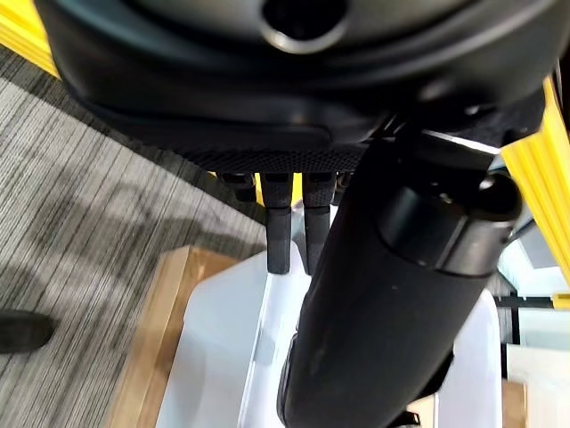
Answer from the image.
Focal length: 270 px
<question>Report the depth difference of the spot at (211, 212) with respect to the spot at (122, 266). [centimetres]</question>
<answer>about 12.1 cm</answer>
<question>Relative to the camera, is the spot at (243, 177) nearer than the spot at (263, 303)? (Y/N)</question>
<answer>Y</answer>
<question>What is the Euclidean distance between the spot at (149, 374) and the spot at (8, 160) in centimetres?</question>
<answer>about 42.0 cm</answer>
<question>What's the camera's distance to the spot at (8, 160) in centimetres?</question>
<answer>about 43.6 cm</answer>
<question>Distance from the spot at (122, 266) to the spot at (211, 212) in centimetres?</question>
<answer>about 20.9 cm</answer>
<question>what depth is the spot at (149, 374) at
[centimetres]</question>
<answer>about 41.9 cm</answer>
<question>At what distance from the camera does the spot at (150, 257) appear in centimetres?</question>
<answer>about 55.1 cm</answer>
